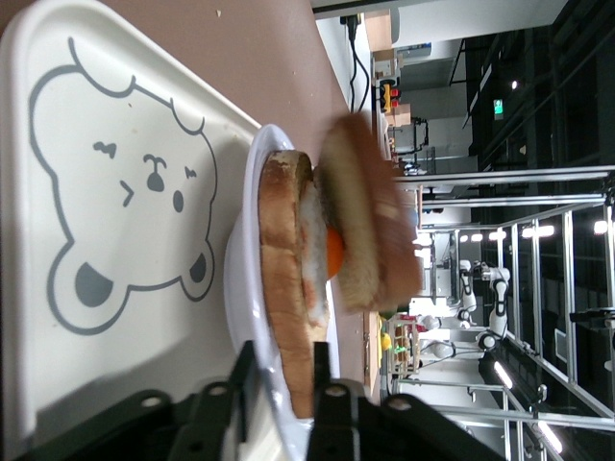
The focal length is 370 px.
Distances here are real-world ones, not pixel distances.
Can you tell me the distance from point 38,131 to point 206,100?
4.13 inches

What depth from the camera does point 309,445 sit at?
0.285ft

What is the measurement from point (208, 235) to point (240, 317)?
54 millimetres

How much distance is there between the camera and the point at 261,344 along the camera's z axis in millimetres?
151

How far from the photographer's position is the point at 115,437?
0.094 metres

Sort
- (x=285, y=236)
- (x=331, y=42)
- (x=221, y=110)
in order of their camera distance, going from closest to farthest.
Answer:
(x=285, y=236) < (x=221, y=110) < (x=331, y=42)

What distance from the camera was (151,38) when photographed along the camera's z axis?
17.0 cm

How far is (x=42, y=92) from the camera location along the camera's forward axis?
11.4 centimetres

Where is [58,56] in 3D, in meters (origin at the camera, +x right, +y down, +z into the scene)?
(-0.082, -0.058, 0.119)

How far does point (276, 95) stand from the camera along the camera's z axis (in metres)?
0.339

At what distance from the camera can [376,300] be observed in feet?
0.583

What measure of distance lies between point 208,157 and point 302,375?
0.129 m

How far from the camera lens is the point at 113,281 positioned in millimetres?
140

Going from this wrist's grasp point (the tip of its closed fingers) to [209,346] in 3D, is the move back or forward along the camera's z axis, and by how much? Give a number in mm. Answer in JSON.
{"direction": "forward", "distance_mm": 43}

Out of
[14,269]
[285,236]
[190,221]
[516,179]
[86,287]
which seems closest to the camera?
[14,269]

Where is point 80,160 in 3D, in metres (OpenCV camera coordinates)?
(-0.079, -0.025, 0.127)

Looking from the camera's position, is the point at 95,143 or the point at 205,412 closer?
the point at 205,412

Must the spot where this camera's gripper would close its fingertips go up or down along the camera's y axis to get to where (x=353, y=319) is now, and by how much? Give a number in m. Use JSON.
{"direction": "down", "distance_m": 0.121}

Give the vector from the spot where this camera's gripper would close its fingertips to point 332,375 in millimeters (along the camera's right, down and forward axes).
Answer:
(18, -10, -26)

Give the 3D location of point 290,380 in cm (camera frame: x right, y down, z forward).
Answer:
(-0.9, 6.3, 16.0)

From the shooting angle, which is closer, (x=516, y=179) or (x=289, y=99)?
(x=289, y=99)

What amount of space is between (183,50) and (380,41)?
1555 millimetres

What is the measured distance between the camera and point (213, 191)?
0.714 ft

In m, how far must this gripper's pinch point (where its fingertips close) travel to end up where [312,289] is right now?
0.040

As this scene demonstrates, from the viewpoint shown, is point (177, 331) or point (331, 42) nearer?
point (177, 331)
